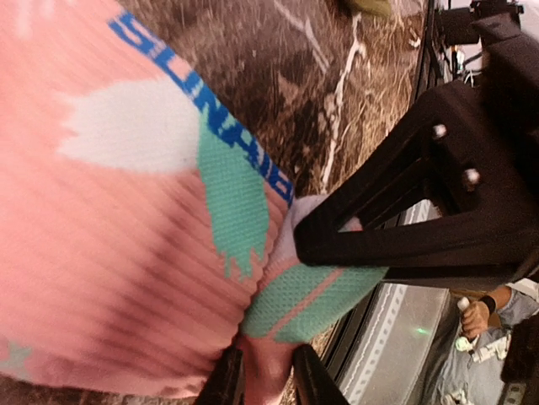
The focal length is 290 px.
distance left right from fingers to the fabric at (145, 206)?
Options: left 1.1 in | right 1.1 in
left 1.1 in
